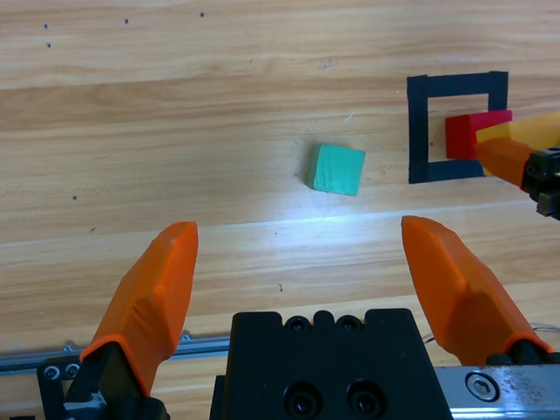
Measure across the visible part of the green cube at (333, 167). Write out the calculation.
Actual size ≈ 4.2 cm
Endpoints: (329, 192), (337, 144)
Size in pixels = sqrt((337 - 329)^2 + (192 - 144)^2) = 49 px
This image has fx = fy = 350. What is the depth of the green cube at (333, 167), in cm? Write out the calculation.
Distance = focal length * actual size / size in pixels = 350 * 4.2 / 49 = 30.0 cm
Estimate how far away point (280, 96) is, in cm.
32.4
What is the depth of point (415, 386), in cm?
6.3
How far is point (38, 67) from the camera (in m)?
0.305
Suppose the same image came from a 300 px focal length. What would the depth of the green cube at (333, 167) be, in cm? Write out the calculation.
Distance = focal length * actual size / size in pixels = 300 * 4.2 / 49 = 25.7 cm
